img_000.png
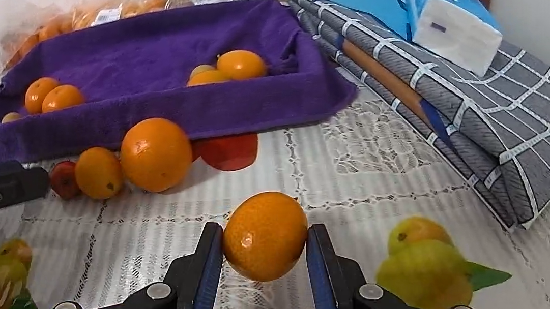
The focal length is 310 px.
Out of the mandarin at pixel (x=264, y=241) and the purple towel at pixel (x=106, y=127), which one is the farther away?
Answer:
The purple towel
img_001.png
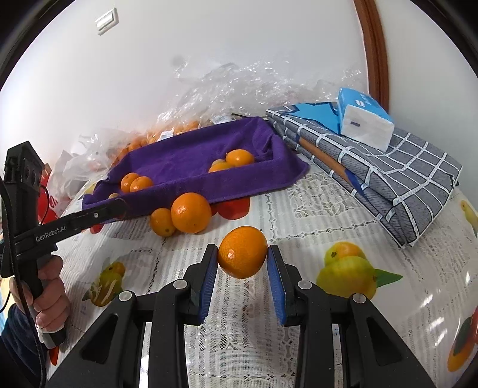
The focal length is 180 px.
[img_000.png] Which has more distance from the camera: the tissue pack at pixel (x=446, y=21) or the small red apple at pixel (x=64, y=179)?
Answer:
The tissue pack
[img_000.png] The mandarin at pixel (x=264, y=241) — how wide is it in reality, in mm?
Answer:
Approximately 29 millimeters
